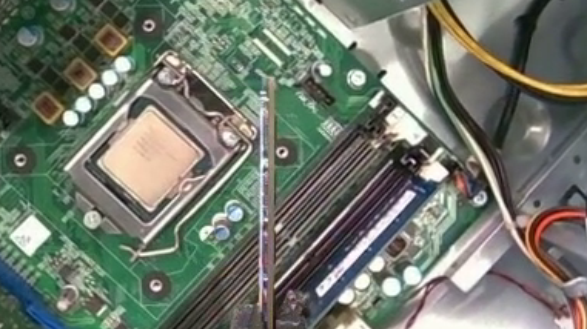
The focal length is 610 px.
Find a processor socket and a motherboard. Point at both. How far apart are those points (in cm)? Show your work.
Processor socket: at (176, 140), depth ≈ 24.4 cm
Motherboard: at (22, 179), depth ≈ 24.7 cm
Gap across the image ≈ 6.5 cm
Depth gap = 24.7 − 24.4 = 0.3 cm
Straight-line distance = √(gap across the image² + depth gap²) = √(6.5² + 0.3²) = 6.5 cm
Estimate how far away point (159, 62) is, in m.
0.25
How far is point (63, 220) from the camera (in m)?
0.25
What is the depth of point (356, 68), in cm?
25.4
